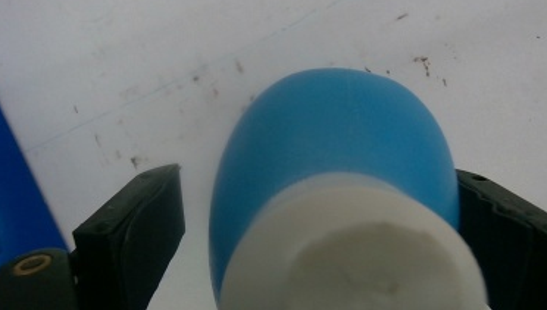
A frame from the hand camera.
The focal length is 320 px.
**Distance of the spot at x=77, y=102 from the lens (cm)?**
23.4 centimetres.

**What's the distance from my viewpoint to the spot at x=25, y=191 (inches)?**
9.0 inches.

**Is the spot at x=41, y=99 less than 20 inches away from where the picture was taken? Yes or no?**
Yes.

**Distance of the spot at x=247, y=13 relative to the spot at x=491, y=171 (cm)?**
19.9 centimetres.

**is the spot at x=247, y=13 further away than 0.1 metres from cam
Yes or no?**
Yes.

